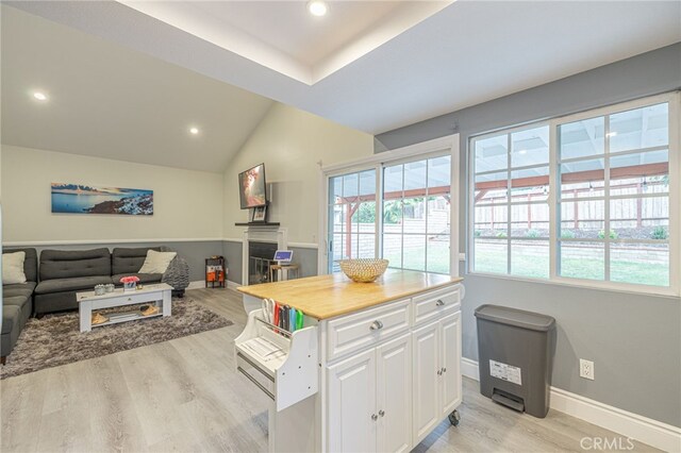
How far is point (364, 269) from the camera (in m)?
1.909
